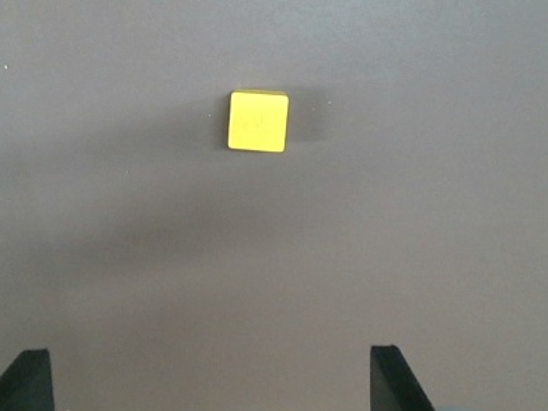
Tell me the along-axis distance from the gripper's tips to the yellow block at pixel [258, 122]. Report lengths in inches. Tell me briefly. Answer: Around 13.0 inches to go.
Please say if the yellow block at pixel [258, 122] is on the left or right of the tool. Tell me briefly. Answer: Hmm, right.
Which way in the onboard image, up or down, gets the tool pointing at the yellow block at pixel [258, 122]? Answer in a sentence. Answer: It has to go up to point at the yellow block at pixel [258, 122].
